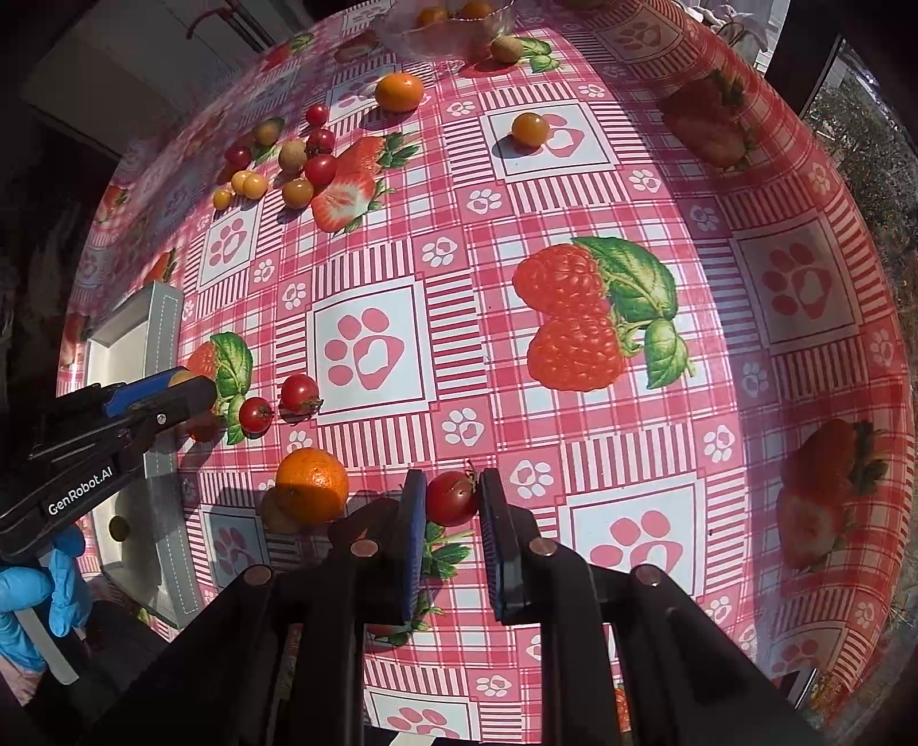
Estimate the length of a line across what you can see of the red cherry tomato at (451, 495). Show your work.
True size ≈ 1.9 cm
Edges: (451, 471), (451, 527)
Size in the image = 527 - 471 = 56 px
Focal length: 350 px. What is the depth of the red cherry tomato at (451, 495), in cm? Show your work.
Distance = focal length * true size / size in the image = 350 * 1.9 / 56 = 11.9 cm
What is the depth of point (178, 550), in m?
0.200
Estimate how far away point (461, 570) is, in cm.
16.3
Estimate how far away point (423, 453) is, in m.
0.174
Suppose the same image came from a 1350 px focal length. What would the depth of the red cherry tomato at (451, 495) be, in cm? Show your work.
Distance = focal length * true size / size in the image = 1350 * 1.9 / 56 = 45.8 cm
